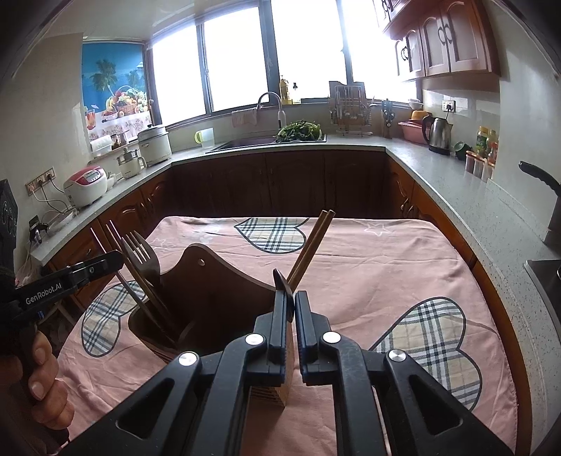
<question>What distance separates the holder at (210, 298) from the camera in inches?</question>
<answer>7.3 in</answer>
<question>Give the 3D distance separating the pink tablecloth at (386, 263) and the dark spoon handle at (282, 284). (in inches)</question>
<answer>12.9 in</answer>
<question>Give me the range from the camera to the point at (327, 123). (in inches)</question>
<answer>58.6 in</answer>
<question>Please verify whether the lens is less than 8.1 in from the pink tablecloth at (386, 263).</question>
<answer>no</answer>
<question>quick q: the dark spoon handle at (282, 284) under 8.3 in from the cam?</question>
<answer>yes</answer>
